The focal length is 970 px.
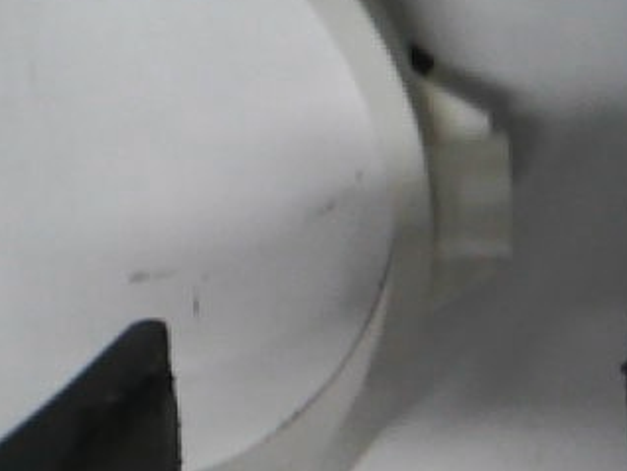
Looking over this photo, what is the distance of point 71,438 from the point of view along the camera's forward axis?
9.1cm

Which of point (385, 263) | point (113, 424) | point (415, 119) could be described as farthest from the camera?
point (385, 263)

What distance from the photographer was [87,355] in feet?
0.579

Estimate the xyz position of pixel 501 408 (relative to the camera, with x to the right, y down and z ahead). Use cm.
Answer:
(3.3, 3.0, 17.1)

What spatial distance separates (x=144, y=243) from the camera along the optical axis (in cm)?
16.8

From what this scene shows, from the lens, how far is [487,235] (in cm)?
15.0

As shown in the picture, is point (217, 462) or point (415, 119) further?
point (217, 462)

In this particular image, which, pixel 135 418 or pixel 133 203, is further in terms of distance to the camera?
pixel 133 203

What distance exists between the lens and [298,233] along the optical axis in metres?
0.165

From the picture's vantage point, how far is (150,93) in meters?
0.159

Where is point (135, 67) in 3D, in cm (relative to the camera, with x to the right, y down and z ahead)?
(-2.9, -2.7, 15.8)

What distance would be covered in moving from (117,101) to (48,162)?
0.016 m

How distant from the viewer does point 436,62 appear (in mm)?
152

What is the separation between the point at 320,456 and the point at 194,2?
7.9cm

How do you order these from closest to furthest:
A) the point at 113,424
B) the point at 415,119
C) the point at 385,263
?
the point at 113,424 → the point at 415,119 → the point at 385,263

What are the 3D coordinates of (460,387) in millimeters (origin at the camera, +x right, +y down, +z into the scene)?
(25, 26, 171)

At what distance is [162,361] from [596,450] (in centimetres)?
9.5

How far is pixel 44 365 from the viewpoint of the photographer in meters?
0.178

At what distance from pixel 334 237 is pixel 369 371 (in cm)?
2.3

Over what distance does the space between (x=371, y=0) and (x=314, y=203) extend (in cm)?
3.7

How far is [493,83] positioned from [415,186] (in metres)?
0.023

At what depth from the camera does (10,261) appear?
0.172m
